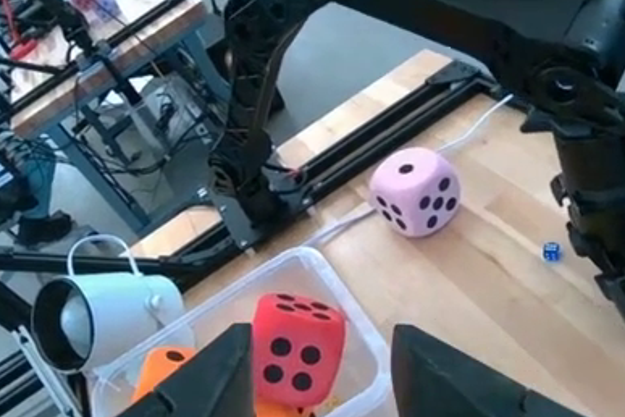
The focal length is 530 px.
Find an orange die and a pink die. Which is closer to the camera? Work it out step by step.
Orange die: at (155, 364), depth ≈ 46.6 cm
Pink die: at (414, 185), depth ≈ 59.8 cm
Compare the depths: 46.6 < 59.8
Closer to the camera: orange die
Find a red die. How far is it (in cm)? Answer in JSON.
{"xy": [299, 327], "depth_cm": 44.3}
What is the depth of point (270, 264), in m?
0.516
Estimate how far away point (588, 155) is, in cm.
37.7
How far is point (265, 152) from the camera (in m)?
0.674
